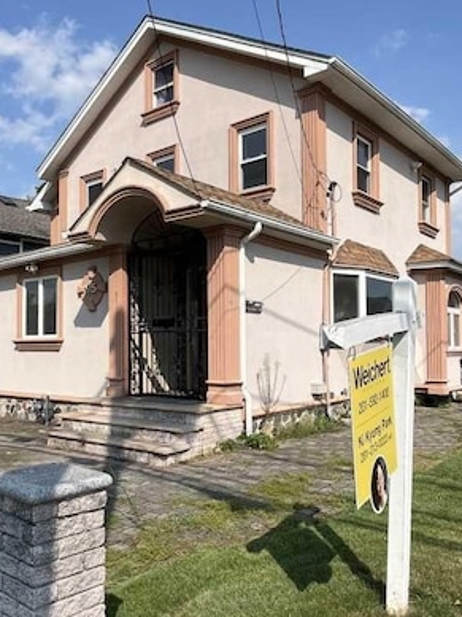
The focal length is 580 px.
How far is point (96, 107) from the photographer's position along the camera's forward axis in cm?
1463

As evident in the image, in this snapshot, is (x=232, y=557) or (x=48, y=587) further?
(x=232, y=557)

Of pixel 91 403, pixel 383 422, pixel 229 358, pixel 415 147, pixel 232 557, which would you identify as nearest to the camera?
pixel 383 422

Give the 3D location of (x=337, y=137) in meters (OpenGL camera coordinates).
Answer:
(2.10, 3.47, -12.32)

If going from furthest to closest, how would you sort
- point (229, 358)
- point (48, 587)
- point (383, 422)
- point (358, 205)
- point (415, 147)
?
point (415, 147)
point (358, 205)
point (229, 358)
point (383, 422)
point (48, 587)

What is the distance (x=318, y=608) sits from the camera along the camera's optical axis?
3587 mm

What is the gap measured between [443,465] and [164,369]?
5562 millimetres

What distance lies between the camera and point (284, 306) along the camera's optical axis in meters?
10.4

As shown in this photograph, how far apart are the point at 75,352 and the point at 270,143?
5679mm

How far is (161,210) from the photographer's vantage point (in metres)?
9.28

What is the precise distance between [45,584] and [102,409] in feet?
26.8

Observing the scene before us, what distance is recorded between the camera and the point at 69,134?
14946 millimetres

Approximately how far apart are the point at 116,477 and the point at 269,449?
8.43ft

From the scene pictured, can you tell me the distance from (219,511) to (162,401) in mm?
4121

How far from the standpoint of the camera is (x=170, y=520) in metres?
5.51

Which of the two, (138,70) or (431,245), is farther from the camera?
(431,245)

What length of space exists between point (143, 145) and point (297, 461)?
28.5ft

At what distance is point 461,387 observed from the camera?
15.5 metres

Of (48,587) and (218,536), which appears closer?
(48,587)

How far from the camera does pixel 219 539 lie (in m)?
4.98

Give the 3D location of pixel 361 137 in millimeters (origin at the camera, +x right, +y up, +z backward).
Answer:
(2804, 3767, -13454)

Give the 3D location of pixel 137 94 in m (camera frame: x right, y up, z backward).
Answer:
(-2.31, 5.10, -14.00)

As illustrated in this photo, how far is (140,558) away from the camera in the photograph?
14.9 ft
